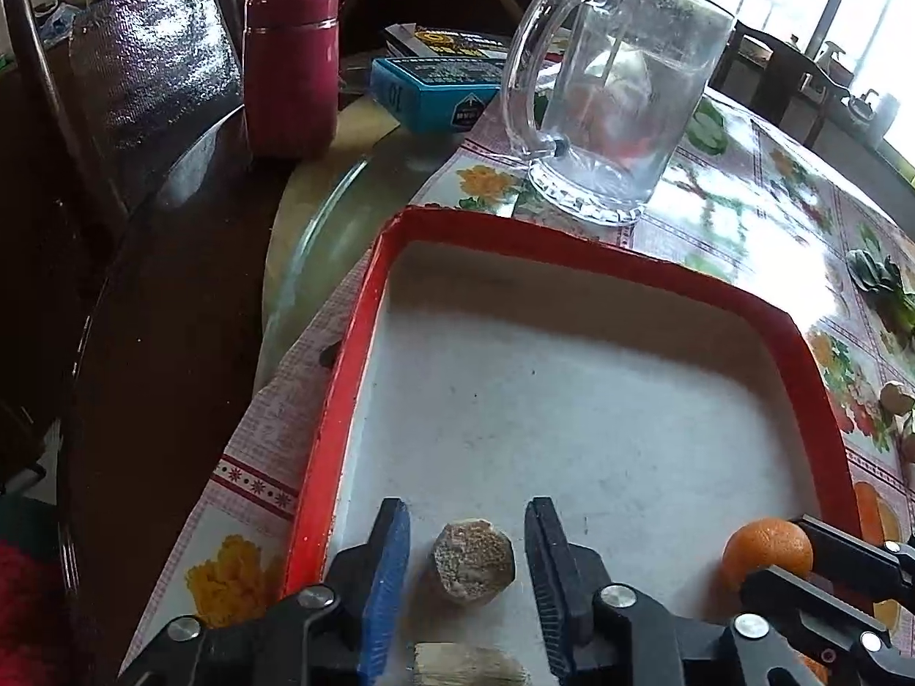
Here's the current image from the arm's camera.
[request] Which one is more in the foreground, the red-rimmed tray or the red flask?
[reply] The red-rimmed tray sits closer.
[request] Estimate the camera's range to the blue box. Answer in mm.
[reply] Looks like 246 mm.
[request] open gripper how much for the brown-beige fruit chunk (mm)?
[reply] roughly 21 mm
